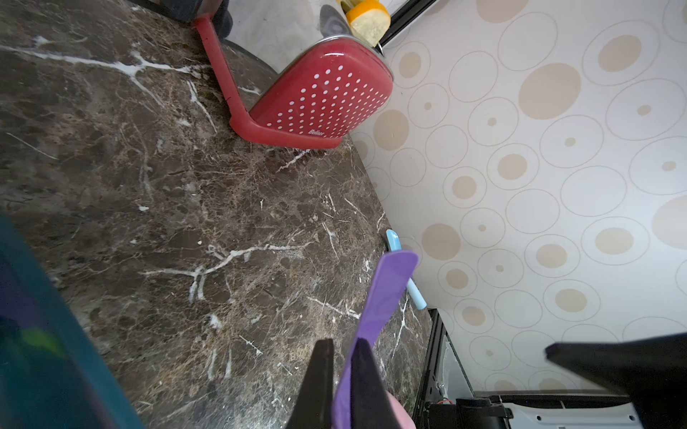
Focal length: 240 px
The TCP reaches the purple shovel after a tool-frame translation of 0.8 inches right, 1.3 inches up and 0.3 inches forward.
